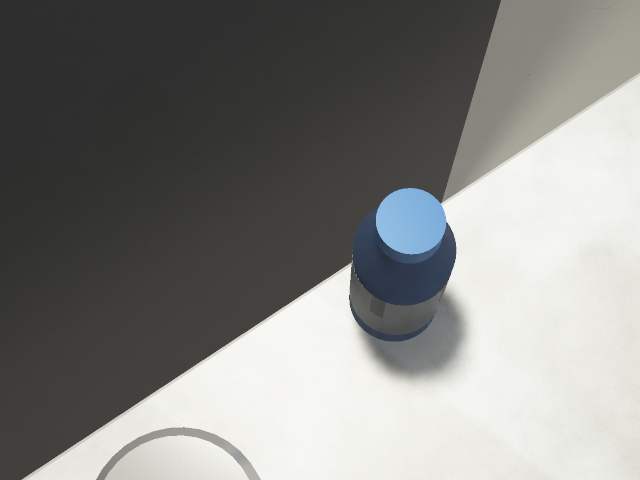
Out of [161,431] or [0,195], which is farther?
[0,195]

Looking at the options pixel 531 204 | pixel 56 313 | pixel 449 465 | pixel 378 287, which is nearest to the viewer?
pixel 378 287

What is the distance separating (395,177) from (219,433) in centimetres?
54.7

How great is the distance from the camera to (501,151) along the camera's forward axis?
1371 mm

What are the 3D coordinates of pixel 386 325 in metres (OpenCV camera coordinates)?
(0.033, 0.043, 0.521)

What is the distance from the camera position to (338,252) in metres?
1.147

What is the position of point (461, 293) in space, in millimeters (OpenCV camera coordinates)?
(76, 29, 560)

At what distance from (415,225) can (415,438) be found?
14.1cm

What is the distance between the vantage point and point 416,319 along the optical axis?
0.513m

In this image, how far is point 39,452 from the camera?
1092mm

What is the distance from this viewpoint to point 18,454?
1053 mm

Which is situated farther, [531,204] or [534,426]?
[531,204]

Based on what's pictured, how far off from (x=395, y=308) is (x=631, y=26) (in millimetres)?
1070

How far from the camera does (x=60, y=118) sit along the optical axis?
0.575 meters

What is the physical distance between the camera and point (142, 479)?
0.421m

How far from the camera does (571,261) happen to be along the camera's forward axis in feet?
1.855

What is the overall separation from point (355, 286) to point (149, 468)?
0.138 meters
